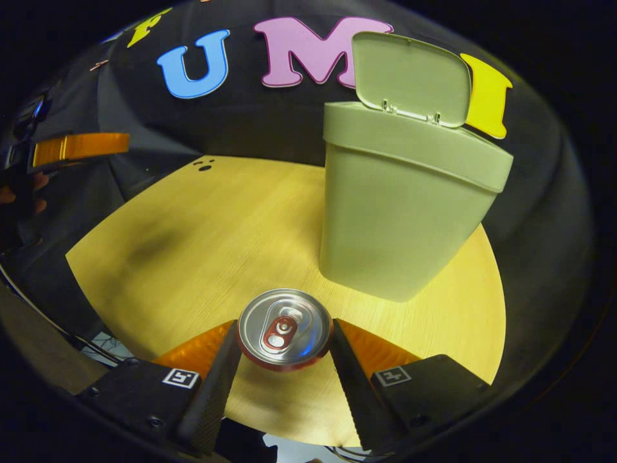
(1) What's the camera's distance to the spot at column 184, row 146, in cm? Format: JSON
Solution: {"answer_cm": 71.1}
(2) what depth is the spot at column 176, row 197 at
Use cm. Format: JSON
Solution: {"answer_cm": 51.9}
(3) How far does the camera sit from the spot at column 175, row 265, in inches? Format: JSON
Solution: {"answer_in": 12.9}
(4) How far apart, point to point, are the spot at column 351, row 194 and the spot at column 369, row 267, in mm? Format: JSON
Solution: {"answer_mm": 117}
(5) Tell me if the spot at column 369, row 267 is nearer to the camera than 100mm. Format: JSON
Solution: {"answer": false}
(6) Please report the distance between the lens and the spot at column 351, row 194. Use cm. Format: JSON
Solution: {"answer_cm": 20.3}
